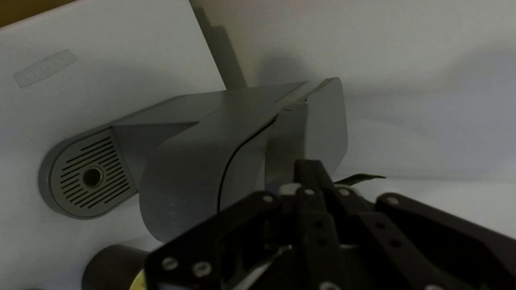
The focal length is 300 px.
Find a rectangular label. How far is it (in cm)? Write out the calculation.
Pixel: (49, 65)
Edge pixels: (17, 82), (72, 54)
Span in pixels = √((72 - 17)² + (82 - 54)²) = 62 px
True span ≈ 7.3 cm
Distance from the camera = focal length × true span / span in pixels = 300 × 7.3 / 62 = 35.3 cm
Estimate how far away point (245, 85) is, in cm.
87.5
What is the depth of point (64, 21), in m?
0.378
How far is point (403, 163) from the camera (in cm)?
77.3
